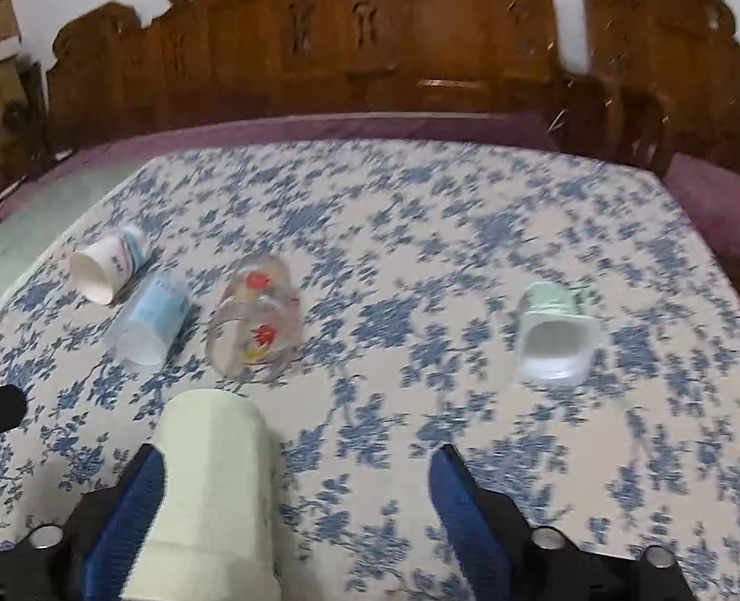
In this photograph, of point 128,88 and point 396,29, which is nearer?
point 396,29

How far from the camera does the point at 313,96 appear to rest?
1281 mm

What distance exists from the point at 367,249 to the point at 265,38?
1182 mm

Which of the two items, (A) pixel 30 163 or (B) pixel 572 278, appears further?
(A) pixel 30 163

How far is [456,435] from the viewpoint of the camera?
0.901ft

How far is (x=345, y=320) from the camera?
1.196 ft

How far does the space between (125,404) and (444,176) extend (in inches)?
19.41

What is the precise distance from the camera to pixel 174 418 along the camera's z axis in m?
0.215

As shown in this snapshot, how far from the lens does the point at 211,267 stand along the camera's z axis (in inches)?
17.49

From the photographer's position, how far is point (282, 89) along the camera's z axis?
1.289 m

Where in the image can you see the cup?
[217, 520]

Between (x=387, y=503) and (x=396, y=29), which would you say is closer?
(x=387, y=503)

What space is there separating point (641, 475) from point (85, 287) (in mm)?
562

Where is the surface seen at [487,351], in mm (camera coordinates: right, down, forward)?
(95, 39, 331)

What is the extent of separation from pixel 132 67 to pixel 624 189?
170.6 centimetres

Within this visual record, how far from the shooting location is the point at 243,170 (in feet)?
2.154

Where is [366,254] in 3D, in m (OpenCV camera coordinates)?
(-0.003, -0.047, 0.440)

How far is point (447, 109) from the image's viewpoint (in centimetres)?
121.8
